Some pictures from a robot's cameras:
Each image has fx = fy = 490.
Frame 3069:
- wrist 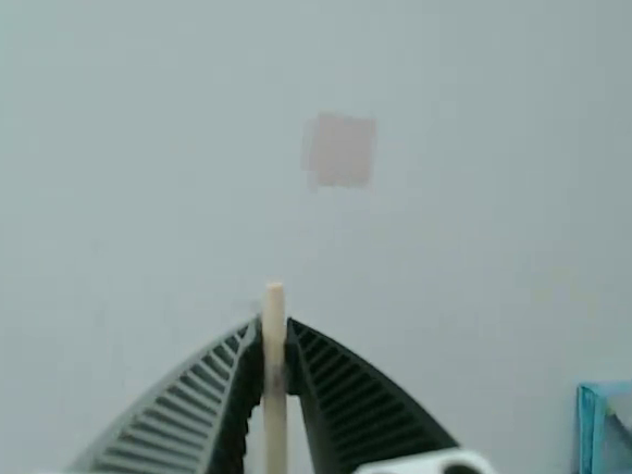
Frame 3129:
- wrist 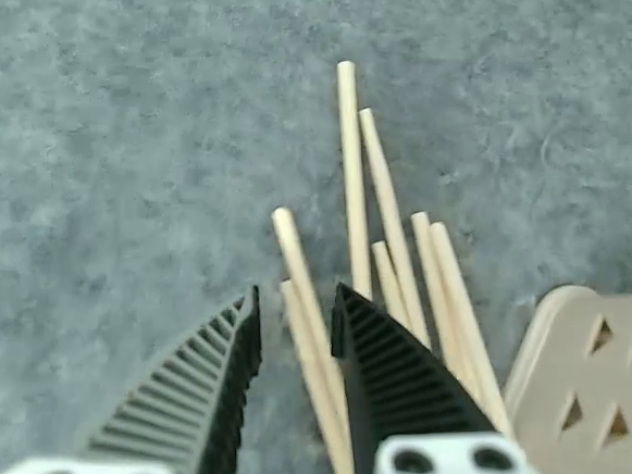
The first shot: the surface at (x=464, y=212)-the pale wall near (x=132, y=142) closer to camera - the pale wall near (x=132, y=142)
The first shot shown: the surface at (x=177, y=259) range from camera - 35.2 cm
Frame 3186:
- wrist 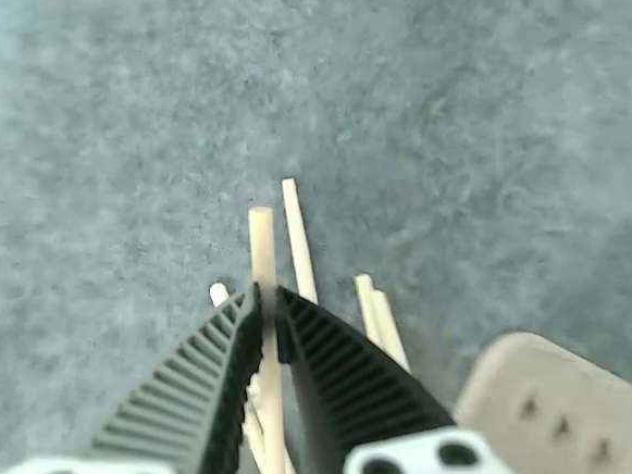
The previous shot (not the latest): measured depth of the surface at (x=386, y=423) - 8.6 cm
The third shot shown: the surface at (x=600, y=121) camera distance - 20.7 cm
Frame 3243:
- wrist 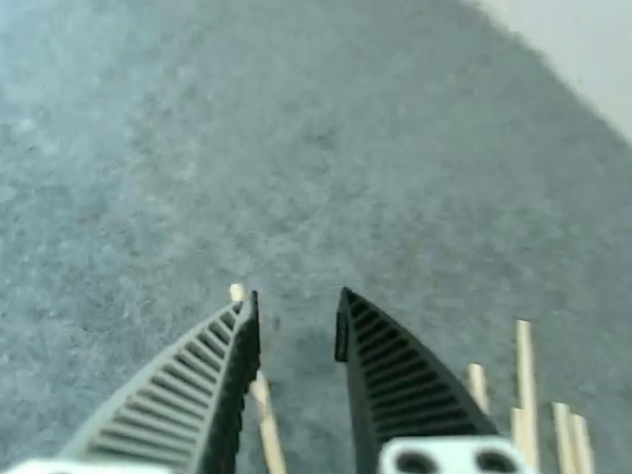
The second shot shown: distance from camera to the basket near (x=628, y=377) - 14.2 cm
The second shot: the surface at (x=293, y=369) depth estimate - 16.0 cm
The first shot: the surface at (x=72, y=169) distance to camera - 30.7 cm
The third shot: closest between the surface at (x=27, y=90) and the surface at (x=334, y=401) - the surface at (x=334, y=401)
